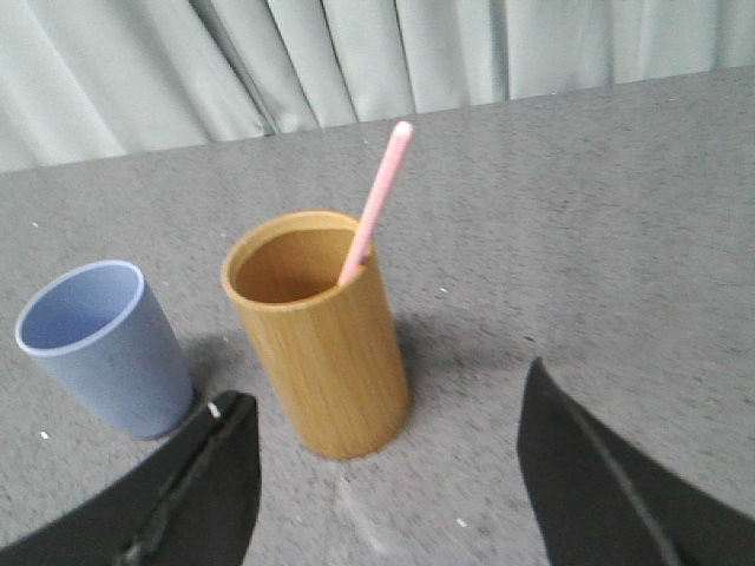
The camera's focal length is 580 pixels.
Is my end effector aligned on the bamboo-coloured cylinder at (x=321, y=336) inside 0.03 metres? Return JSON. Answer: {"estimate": false}
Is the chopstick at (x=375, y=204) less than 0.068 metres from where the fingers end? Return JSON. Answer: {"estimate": false}
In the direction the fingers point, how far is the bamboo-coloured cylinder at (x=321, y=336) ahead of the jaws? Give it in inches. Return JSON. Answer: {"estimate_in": 6.3}
